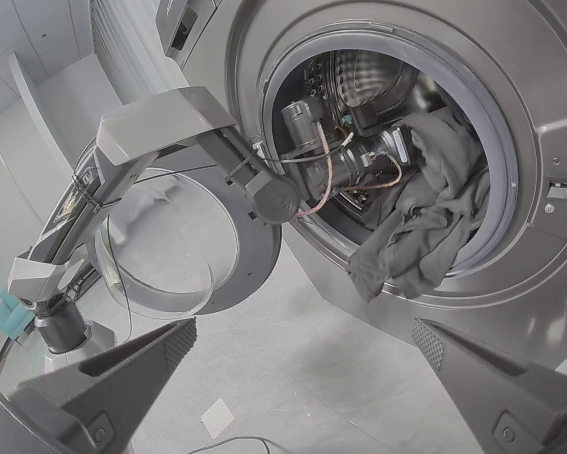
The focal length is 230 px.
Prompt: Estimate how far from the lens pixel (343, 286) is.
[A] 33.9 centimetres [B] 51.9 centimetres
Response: B

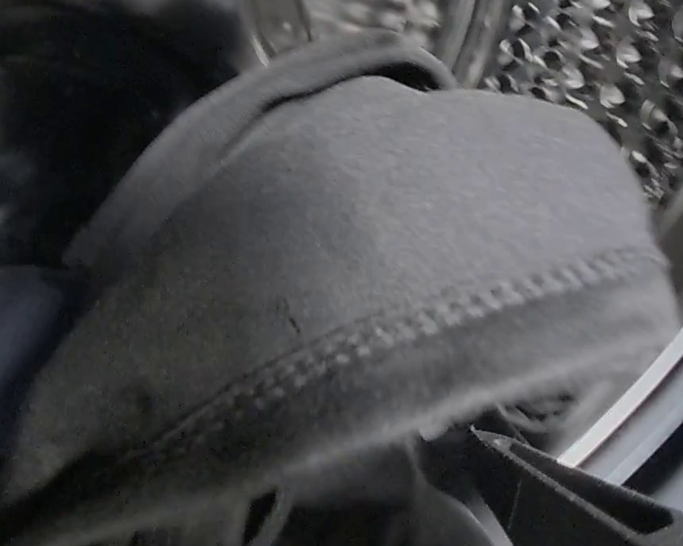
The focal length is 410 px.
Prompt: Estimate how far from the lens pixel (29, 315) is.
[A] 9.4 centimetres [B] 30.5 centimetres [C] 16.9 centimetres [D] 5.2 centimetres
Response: A

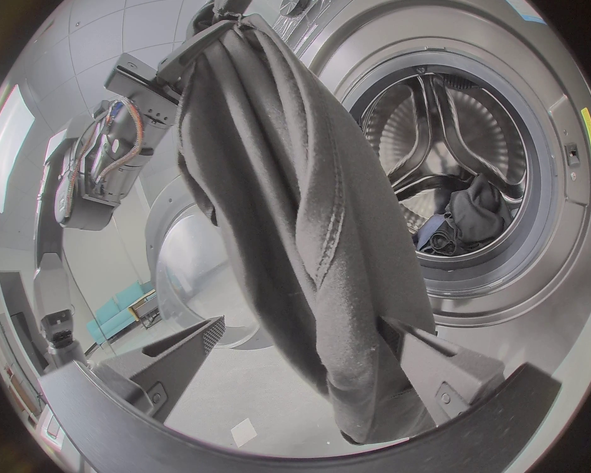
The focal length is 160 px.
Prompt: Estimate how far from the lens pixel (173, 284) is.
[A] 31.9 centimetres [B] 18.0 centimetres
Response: A

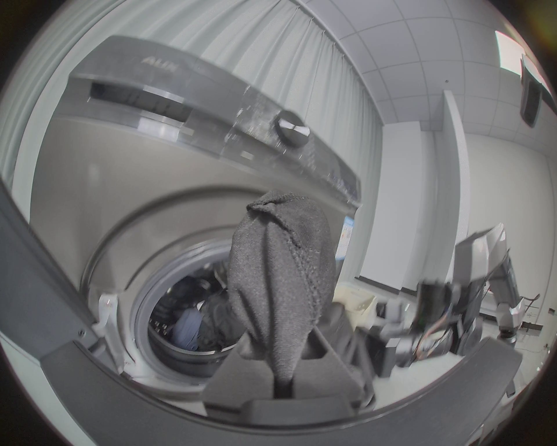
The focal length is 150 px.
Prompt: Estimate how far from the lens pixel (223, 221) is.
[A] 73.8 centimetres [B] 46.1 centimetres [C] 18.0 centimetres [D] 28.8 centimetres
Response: C

